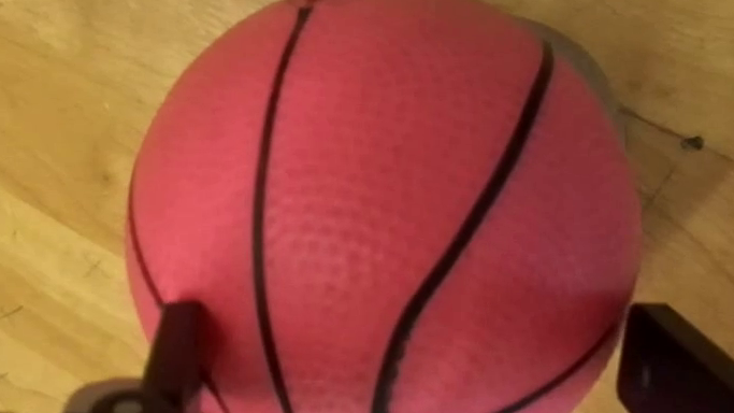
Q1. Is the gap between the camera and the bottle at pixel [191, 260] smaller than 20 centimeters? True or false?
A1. no bottle in view

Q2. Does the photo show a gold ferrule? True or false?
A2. false

